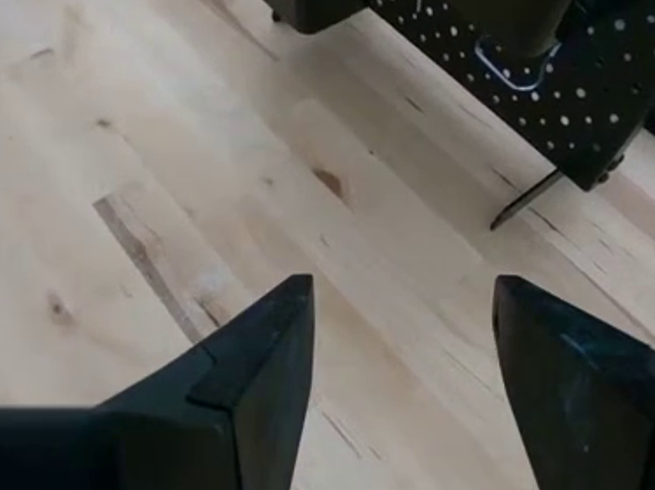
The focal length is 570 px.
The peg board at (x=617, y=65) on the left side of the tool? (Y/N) N
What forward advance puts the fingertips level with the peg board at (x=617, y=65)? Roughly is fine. 0.22 m
